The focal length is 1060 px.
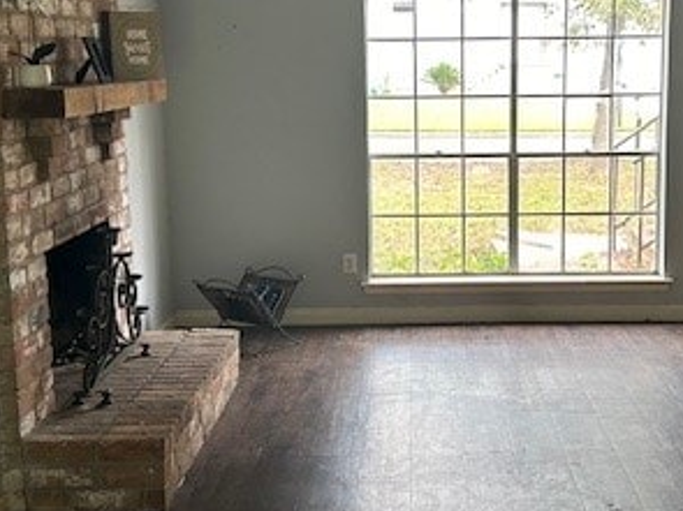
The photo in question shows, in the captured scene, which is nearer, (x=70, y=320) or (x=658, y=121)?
(x=70, y=320)

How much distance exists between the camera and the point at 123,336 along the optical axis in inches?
195

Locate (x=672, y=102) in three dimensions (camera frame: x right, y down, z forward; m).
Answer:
(1.96, -0.91, 6.13)

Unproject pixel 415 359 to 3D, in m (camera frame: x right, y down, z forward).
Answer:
(0.40, 0.55, 5.66)

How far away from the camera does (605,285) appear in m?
6.31

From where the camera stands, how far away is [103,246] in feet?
15.3

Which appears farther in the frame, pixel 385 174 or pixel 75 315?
pixel 385 174

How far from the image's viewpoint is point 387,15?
6285 millimetres

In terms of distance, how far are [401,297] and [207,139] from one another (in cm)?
149

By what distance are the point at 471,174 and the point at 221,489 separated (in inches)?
118

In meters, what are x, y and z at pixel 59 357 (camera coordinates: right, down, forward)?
(-1.12, 0.40, 4.39)

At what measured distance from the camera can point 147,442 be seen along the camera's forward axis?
150 inches

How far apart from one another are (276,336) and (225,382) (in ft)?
4.14

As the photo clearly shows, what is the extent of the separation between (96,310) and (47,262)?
0.98ft

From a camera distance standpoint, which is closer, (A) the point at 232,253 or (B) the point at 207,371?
(B) the point at 207,371

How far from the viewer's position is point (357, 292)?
647cm

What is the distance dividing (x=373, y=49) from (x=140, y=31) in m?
1.85

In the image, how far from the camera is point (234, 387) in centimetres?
526

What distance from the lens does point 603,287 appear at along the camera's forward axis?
6312 millimetres

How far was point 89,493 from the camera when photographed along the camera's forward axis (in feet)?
12.6

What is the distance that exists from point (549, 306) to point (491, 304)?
352 mm
